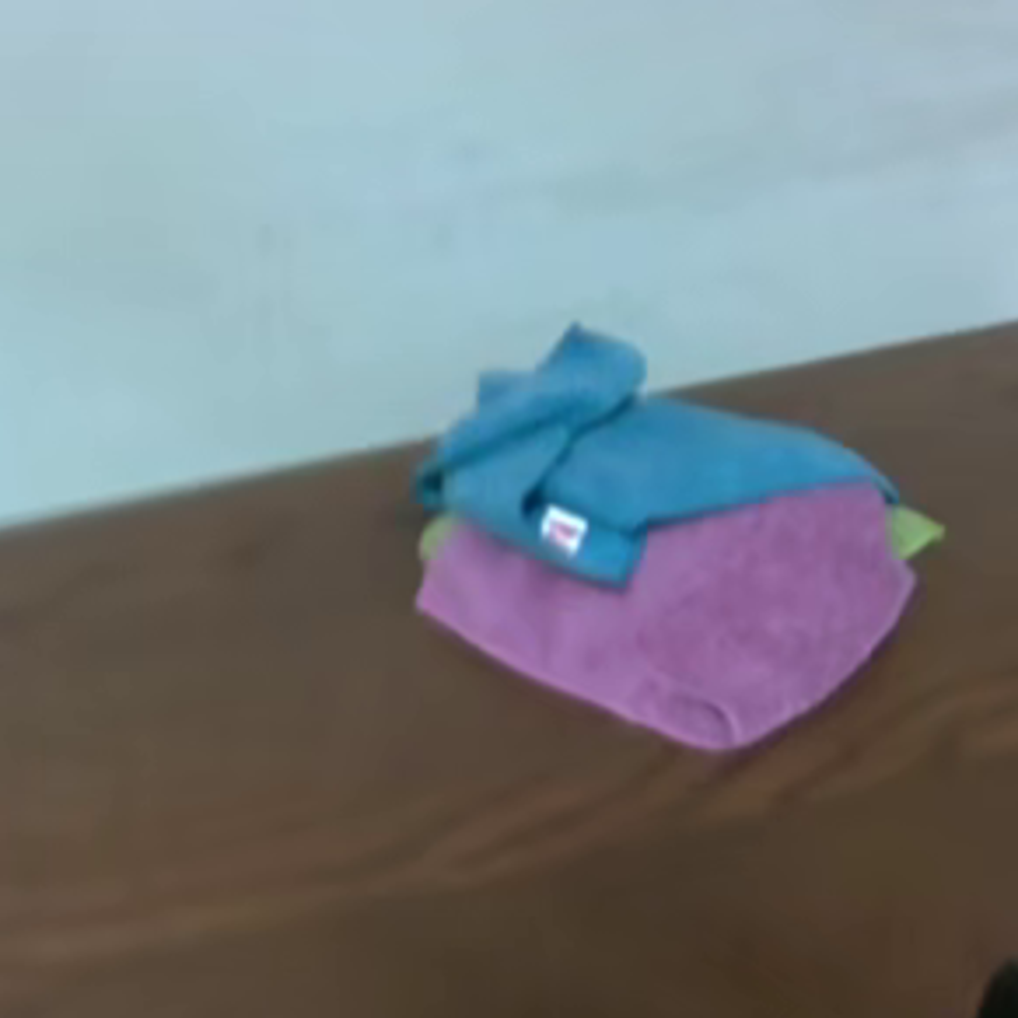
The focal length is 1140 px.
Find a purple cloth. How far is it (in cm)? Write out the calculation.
Position in the image: (753, 610)
Opposite edges: (482, 649), (903, 604)
Size in the image = √((903 - 482)² + (649 - 604)²) = 423 px
Physical size ≈ 19.2 cm
Depth = focal length · physical size / size in the image = 1140 · 19.2 / 423 = 51.7 cm
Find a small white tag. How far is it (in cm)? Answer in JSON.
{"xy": [557, 526], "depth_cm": 54.2}
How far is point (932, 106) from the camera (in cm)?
67.9
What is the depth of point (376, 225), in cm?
65.6
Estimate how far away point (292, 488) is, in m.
0.695
